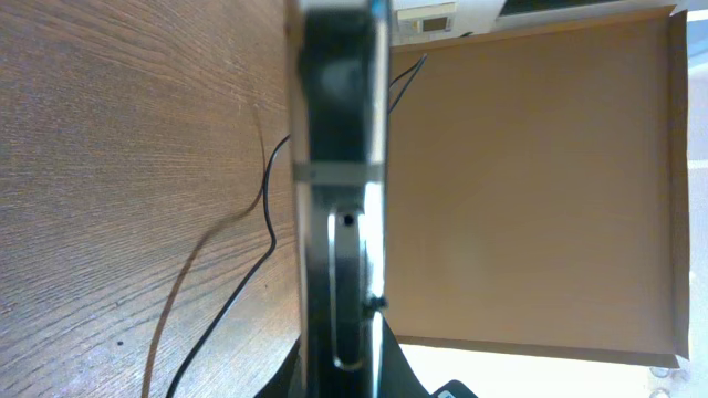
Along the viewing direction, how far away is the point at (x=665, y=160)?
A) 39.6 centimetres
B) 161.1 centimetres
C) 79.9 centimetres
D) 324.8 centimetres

C

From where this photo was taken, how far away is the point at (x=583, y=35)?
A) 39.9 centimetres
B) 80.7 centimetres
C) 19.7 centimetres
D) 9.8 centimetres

B

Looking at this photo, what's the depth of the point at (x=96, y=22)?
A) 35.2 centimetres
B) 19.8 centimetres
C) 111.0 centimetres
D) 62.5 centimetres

B

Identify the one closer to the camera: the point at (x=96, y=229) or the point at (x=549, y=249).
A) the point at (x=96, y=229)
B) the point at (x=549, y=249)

A

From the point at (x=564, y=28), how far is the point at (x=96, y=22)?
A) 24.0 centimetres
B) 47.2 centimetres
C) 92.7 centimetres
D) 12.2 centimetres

C

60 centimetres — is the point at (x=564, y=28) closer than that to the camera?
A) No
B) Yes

A

